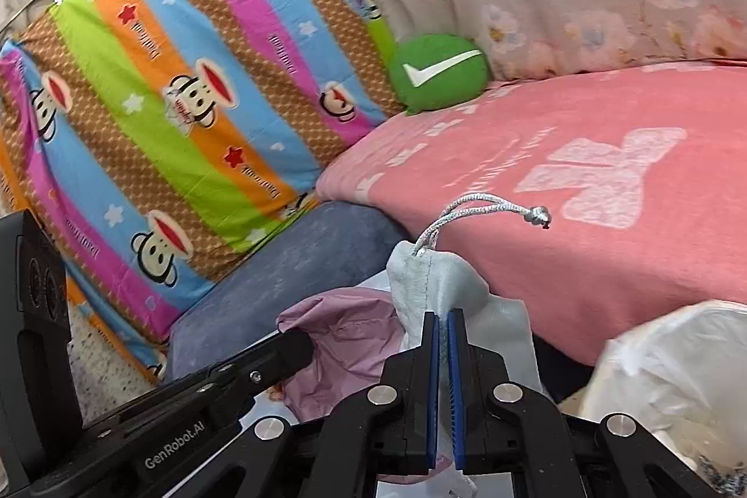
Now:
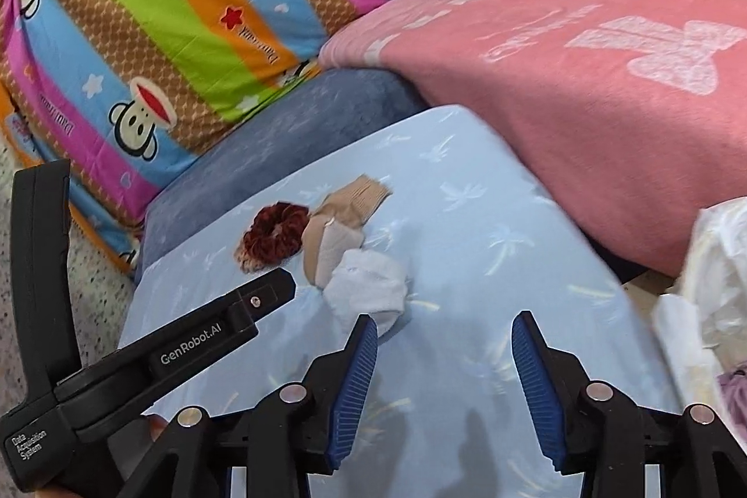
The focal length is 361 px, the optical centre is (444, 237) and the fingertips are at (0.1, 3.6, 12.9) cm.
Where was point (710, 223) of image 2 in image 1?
[613, 353]
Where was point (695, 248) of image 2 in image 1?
[598, 375]
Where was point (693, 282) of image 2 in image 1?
[594, 404]
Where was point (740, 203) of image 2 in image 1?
[646, 328]
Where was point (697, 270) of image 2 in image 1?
[599, 393]
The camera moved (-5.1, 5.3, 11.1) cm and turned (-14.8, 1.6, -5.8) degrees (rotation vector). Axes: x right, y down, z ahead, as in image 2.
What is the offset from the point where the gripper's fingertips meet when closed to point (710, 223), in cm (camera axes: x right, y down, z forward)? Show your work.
Same point in image 1: (613, 353)
Lens distortion: too large to triangulate
Depth by eye: about 20.7 cm
Right of the camera: about 19.1 cm
Down from the camera: about -1.0 cm
From the fingertips = (right, down, depth) - fingertips = (19.1, -1.0, 20.7) - (0.1, 3.6, 12.9) = (19.0, -4.6, 7.8) cm
Between the fingers? no
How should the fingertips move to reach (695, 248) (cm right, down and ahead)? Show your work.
Same point in image 1: (598, 375)
Lens distortion: too large to triangulate
Depth by eye: about 20.1 cm
Right of the camera: about 17.0 cm
Down from the camera: about 0.7 cm
From the fingertips = (right, down, depth) - fingertips = (17.0, 0.7, 20.1) - (0.1, 3.6, 12.9) = (16.9, -2.9, 7.2) cm
Between the fingers? no
